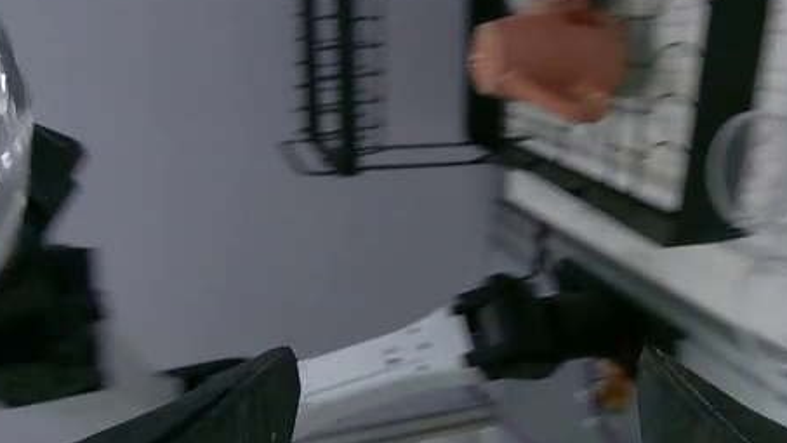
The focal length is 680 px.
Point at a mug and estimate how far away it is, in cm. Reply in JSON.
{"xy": [558, 61], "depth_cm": 53.5}
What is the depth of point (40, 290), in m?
0.351
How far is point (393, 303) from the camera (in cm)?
89.1
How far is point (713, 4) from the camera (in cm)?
39.0
